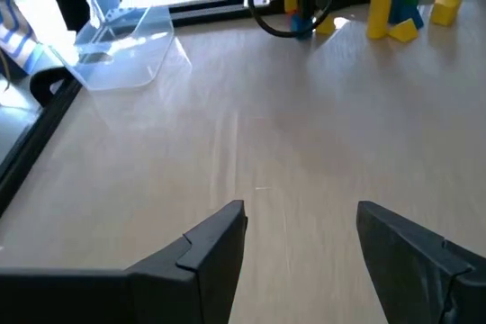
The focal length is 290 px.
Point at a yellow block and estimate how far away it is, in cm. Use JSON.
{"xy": [402, 31], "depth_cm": 44.3}
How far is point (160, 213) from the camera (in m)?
0.314
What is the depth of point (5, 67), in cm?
220.5
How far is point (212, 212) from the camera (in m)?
0.307
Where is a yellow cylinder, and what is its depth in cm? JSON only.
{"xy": [378, 16], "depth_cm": 43.5}
